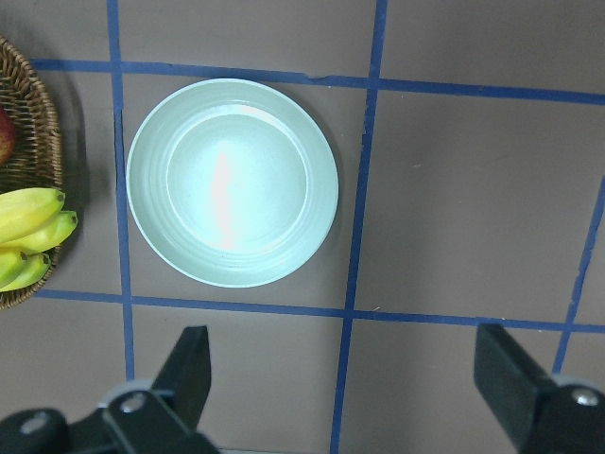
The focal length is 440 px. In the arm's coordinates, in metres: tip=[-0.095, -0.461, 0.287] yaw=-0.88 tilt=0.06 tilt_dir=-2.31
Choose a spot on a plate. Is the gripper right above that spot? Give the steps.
Plate: at (232, 179)
Where the gripper would land: (325, 192)
Gap right in the picture ≈ -0.090 m
Gap up in the picture ≈ 0.013 m
Picture right, in the arm's axes = (cos(yaw), sin(yaw)) = (cos(-0.88), sin(-0.88)) = (0.637, -0.771)
Picture up, in the arm's axes = (-sin(yaw), cos(yaw)) = (0.771, 0.637)
Move = gap right × picture right + gap up × picture up = -0.090 × (0.637, -0.771) + 0.013 × (0.771, 0.637) = (-0.047, 0.078) m
Target = tip + move = (-0.095, -0.461) + (-0.047, 0.078) = (-0.142, -0.383) m
Distance to move = √((-0.047)² + 0.078²) = 0.091 m
Lined up (within 0.02 m)? 0.091 ≥ 0.02, so no
